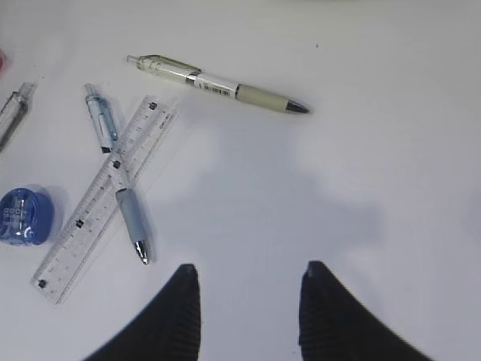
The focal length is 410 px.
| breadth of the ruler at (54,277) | 3 cm |
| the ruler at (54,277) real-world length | 16 cm |
